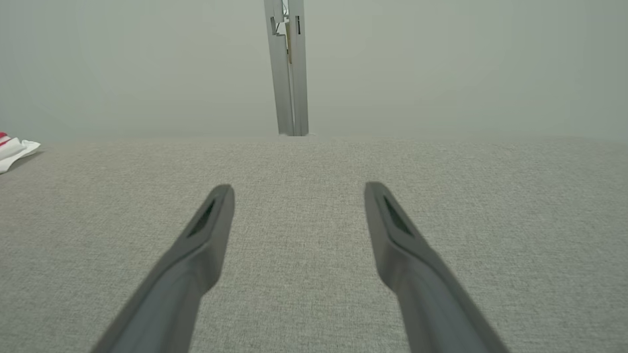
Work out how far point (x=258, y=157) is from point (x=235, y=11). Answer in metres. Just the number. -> 0.42
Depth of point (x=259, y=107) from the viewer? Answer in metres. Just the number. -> 0.76
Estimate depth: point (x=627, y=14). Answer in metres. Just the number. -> 0.61
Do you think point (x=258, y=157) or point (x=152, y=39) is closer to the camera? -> point (x=258, y=157)
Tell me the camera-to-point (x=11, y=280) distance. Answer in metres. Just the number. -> 0.24
